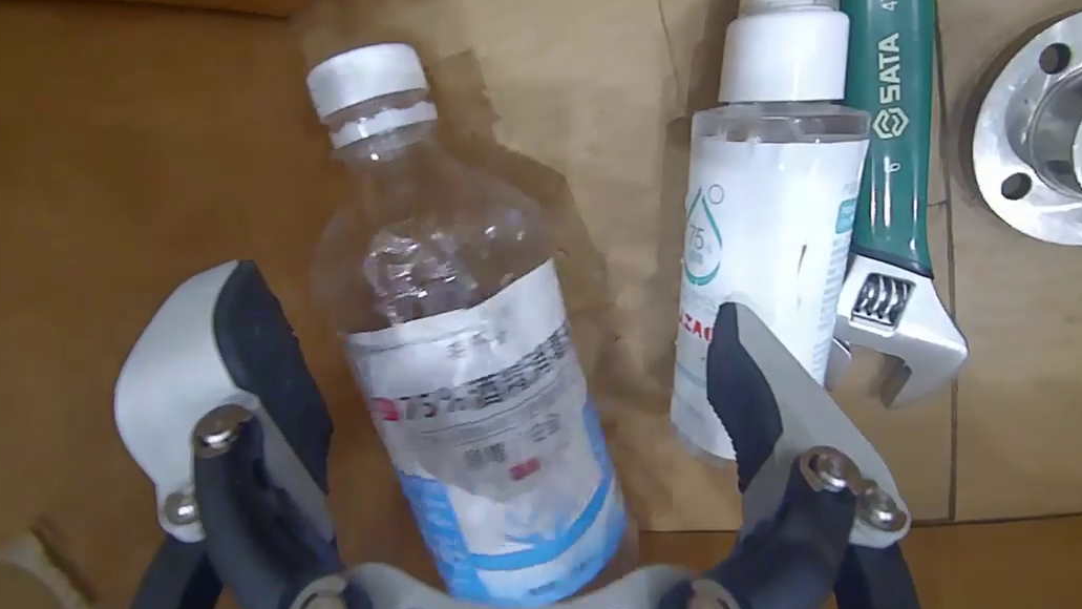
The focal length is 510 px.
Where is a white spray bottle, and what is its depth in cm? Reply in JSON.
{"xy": [778, 159], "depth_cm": 10.8}
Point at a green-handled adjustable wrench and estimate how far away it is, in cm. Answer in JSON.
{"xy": [890, 309], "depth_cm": 13.0}
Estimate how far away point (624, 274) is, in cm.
16.7
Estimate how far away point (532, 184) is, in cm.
16.6
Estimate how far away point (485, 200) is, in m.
0.133
